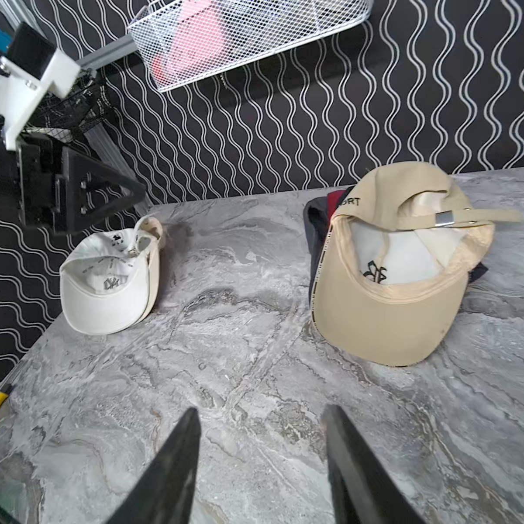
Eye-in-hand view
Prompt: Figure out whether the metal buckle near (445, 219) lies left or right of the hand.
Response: Right

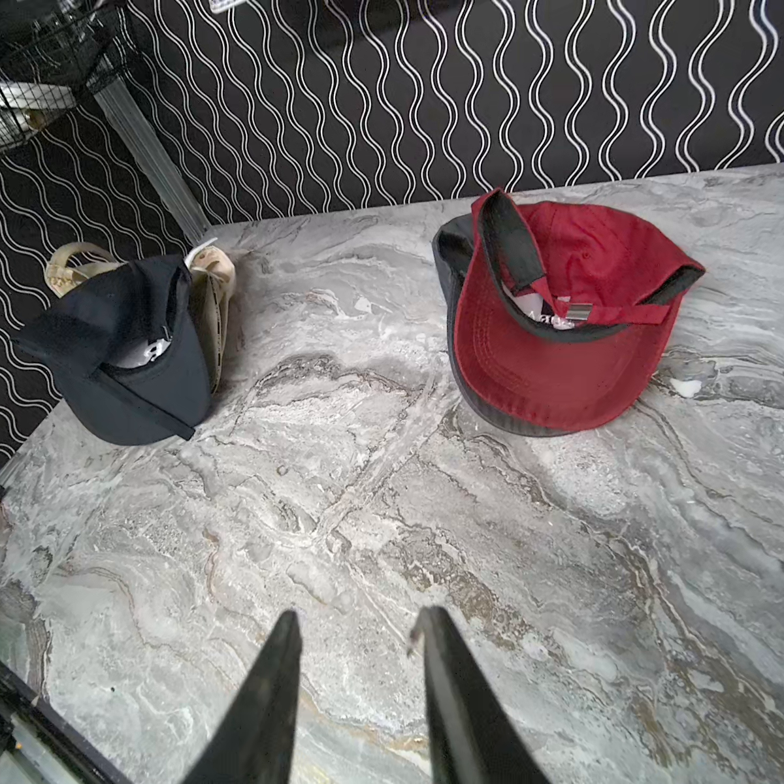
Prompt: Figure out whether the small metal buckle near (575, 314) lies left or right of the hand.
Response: Right

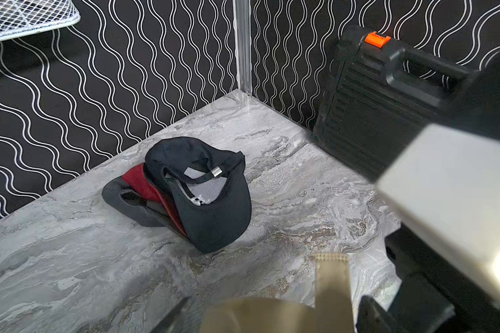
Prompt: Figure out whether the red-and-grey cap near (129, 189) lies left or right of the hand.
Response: Left

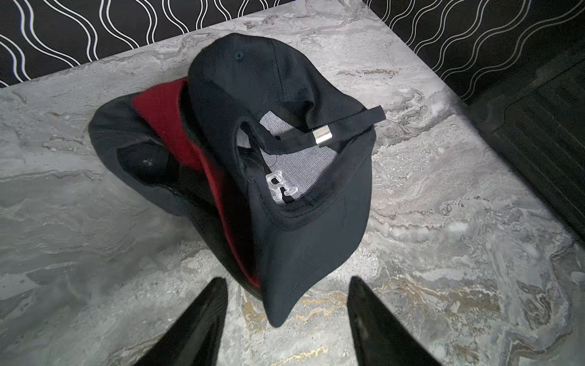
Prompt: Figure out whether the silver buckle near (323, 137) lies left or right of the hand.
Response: Right

